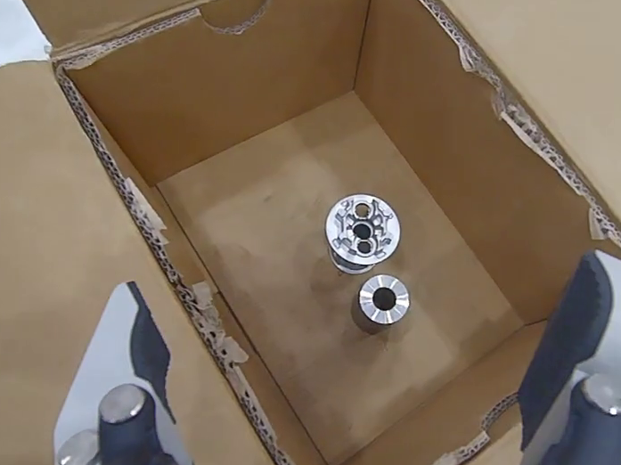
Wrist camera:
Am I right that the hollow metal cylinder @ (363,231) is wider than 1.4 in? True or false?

True

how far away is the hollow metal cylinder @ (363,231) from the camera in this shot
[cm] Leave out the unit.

33.3

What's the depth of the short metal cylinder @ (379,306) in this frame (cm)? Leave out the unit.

33.3

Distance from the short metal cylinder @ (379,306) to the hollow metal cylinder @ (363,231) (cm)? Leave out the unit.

5.9

